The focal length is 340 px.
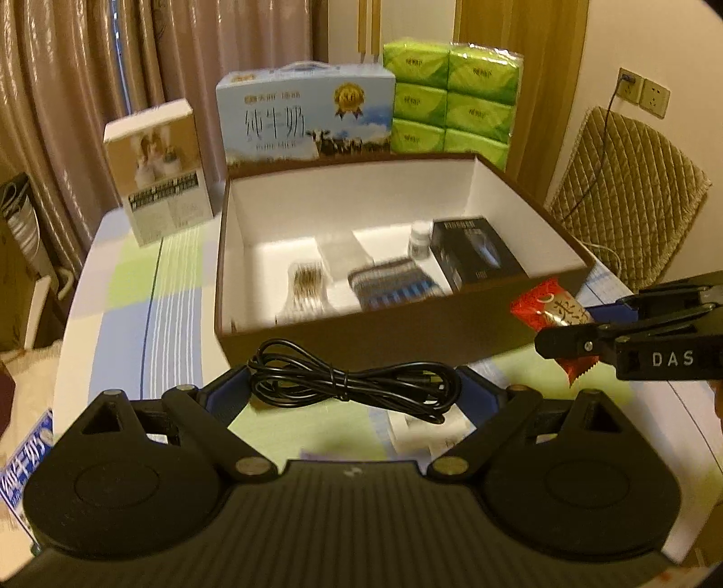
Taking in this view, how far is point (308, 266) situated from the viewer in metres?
0.389

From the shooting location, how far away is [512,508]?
4.5 cm

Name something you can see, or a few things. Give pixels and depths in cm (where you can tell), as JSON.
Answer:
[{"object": "padded chair", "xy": [628, 199], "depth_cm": 65.6}, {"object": "brown box", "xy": [362, 330], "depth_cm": 23.3}, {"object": "small white box", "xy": [158, 168], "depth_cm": 38.9}, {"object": "small white bottle", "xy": [420, 238], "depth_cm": 40.7}, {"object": "coiled black cable", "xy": [353, 385]}, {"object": "milk carton case", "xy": [307, 118], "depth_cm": 46.3}]

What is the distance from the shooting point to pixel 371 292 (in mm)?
367

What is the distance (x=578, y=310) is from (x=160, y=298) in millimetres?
435

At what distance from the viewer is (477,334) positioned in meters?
0.284

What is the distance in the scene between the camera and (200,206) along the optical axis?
1.540 feet

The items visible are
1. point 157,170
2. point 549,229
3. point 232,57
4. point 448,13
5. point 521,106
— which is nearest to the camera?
point 549,229

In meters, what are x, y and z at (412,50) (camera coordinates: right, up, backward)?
(0.109, 0.442, -0.506)

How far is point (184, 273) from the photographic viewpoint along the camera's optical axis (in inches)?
16.16

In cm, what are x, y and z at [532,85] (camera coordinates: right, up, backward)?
(47.1, 53.5, -67.6)

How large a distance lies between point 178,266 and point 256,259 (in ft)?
0.379

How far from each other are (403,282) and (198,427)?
1.042 ft

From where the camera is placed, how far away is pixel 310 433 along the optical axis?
0.278 metres

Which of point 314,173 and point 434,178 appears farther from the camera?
point 434,178

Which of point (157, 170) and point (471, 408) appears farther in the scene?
point (157, 170)

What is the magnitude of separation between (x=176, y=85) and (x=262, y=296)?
3.689 ft

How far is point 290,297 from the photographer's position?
361 millimetres
